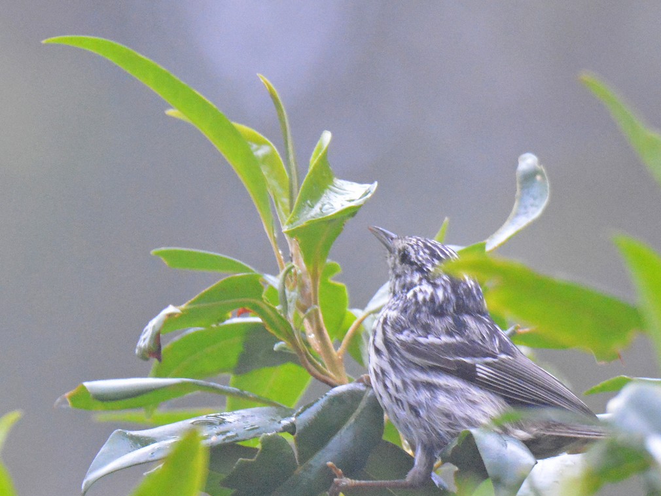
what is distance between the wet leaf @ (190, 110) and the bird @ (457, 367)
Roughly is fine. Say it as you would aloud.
one hundred fifty-three millimetres
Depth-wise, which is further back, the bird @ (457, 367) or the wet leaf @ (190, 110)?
the bird
